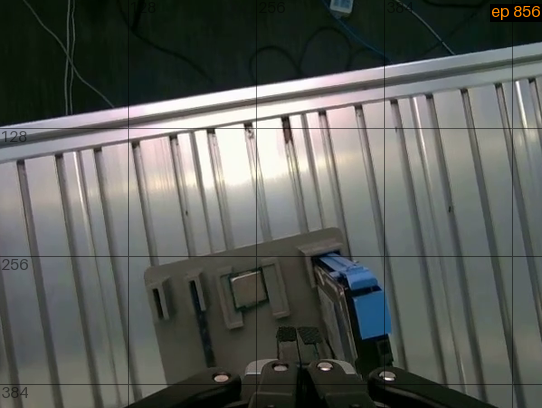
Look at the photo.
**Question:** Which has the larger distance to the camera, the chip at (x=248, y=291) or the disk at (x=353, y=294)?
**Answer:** chip

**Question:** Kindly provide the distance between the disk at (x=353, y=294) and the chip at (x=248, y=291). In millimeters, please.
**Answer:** 158

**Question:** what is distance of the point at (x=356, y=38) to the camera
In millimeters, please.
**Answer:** 1227

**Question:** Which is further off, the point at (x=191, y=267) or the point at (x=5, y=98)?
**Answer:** point at (x=5, y=98)

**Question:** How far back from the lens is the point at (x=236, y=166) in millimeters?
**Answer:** 380

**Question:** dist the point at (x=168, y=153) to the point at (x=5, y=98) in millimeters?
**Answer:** 1151

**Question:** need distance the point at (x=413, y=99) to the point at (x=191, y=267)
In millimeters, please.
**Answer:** 296

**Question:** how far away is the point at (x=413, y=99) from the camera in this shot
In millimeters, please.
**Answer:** 389

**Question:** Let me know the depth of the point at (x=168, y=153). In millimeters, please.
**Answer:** 377

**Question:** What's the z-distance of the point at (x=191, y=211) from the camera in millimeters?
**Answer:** 378

